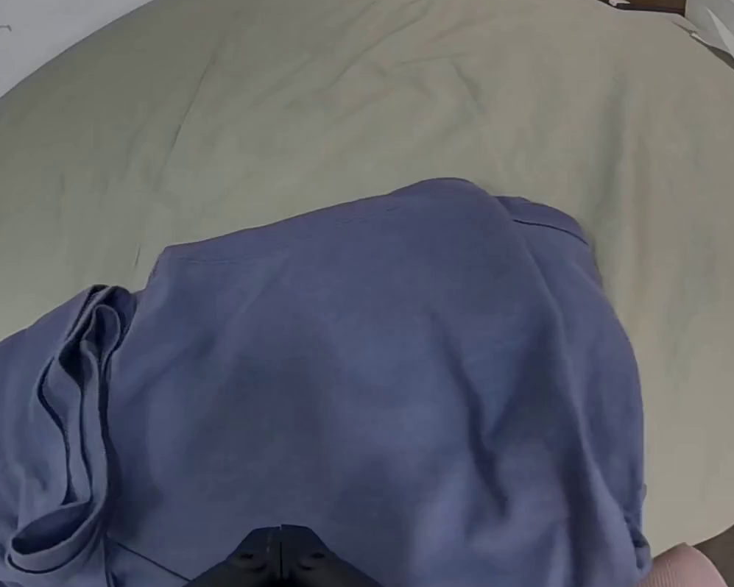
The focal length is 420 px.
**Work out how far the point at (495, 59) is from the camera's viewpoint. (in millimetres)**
301

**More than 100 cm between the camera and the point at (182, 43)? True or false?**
False

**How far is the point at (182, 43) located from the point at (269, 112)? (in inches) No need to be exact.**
12

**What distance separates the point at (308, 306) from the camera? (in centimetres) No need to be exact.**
17

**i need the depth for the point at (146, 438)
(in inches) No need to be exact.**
6

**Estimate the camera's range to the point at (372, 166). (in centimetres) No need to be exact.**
24

